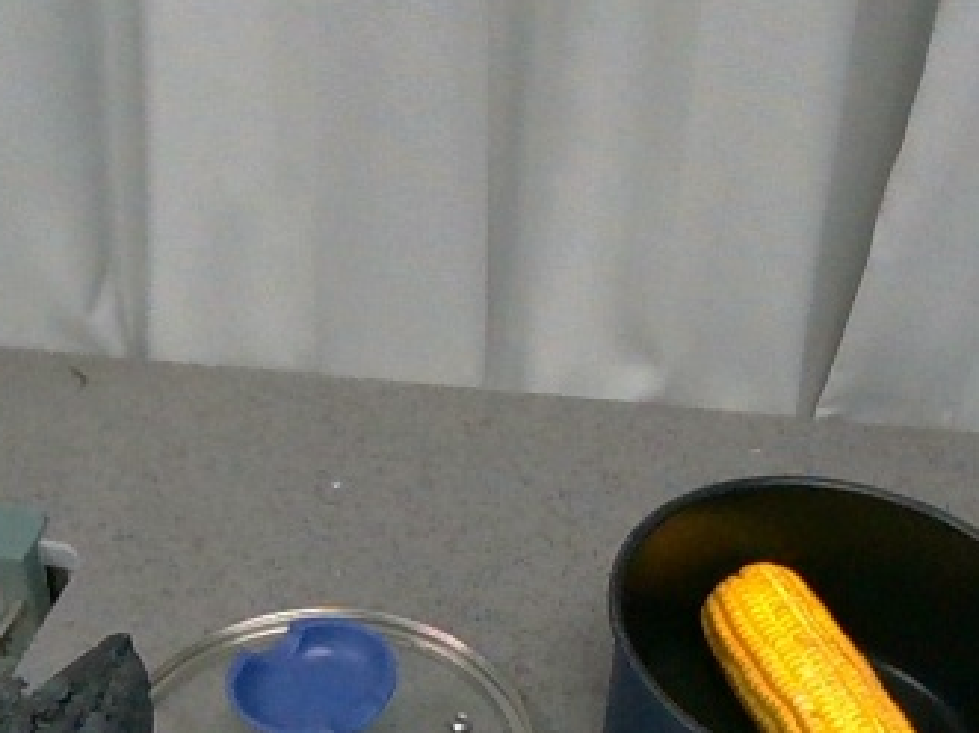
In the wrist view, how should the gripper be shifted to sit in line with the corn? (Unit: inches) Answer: 3.6 inches to the right, 8.5 inches down
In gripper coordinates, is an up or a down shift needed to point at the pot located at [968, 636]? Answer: down
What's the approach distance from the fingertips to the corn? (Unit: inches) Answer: 9.9 inches
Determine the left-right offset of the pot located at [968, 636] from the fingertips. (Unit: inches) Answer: 6.7 inches to the right
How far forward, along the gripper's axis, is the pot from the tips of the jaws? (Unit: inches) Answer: 11.7 inches
